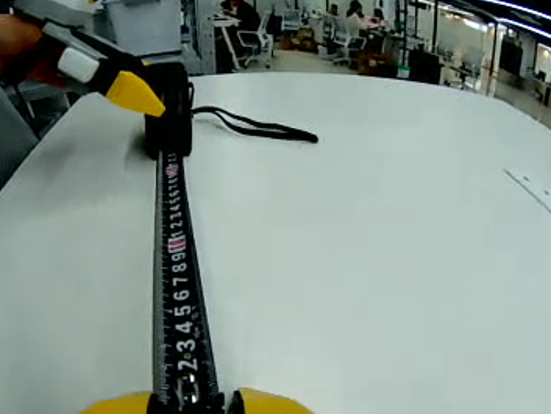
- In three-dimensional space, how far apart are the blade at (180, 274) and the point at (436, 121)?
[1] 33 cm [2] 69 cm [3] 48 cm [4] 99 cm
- [3]
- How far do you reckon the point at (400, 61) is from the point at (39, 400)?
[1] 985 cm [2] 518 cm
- [2]
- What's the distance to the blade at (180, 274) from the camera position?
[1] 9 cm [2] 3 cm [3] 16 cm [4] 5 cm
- [3]
